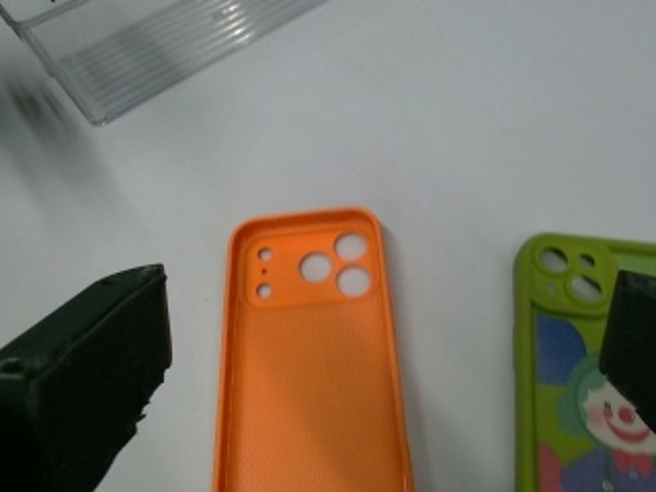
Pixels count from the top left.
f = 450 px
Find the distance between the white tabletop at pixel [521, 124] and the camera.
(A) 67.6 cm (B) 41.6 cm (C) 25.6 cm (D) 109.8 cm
C
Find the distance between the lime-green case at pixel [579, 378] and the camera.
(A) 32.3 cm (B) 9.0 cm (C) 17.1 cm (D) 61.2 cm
C
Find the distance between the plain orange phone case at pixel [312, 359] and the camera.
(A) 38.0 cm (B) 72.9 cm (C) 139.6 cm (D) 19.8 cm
D
